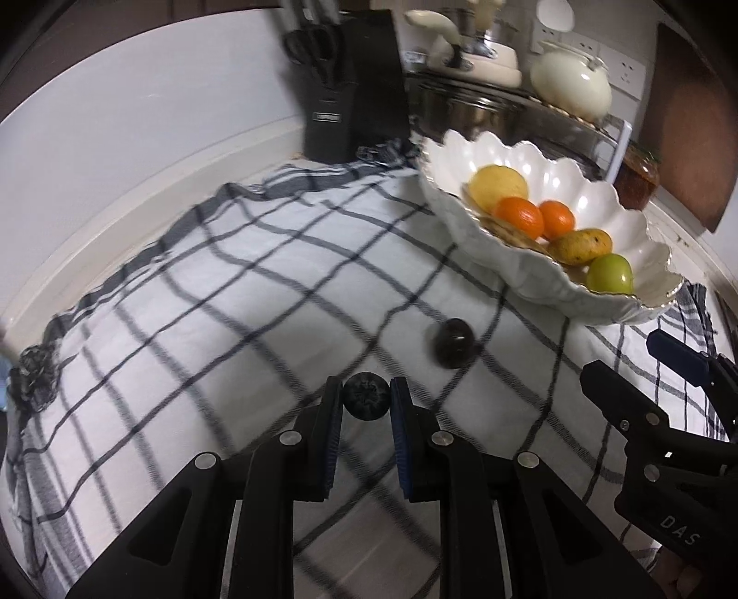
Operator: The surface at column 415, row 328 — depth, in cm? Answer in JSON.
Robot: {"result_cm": 18}
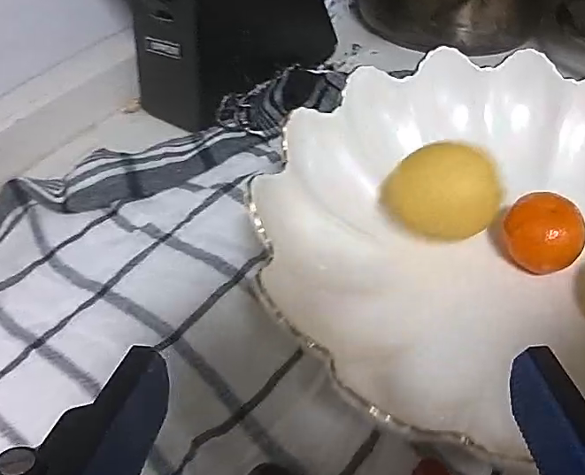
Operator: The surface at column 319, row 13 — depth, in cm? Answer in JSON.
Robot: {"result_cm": 45}
